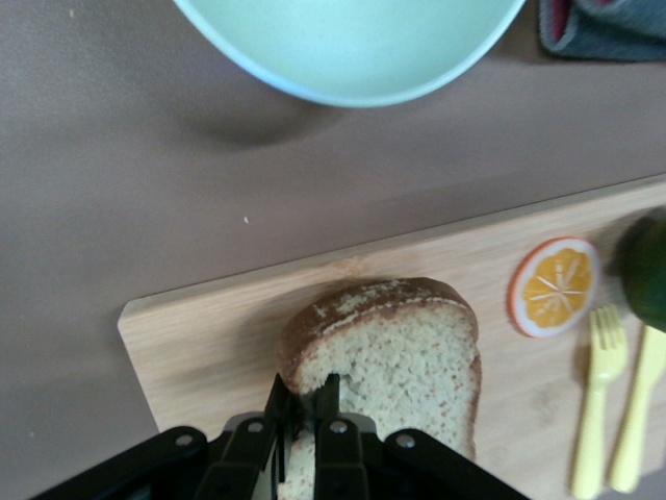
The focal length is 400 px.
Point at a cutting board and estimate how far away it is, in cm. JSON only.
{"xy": [200, 341], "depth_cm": 17.2}
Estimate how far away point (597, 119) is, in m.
0.208
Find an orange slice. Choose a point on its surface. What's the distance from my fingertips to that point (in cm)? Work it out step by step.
Where the fingertips would meet: pixel (309, 398), depth ≈ 16.4 cm
Orange slice: pixel (554, 286), depth ≈ 21.2 cm
Forward = object depth - fingertip depth = 21.2 - 16.4 = 4.8 cm
Right of the fingertips ≈ 12.7 cm
Down from the fingertips ≈ -4.1 cm
Straight-line distance = √(forward² + right² + down²) = √(4.8² + 12.7² + (-4.1)²) = 14.2 cm
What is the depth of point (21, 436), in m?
0.177
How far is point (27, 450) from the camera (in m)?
0.180
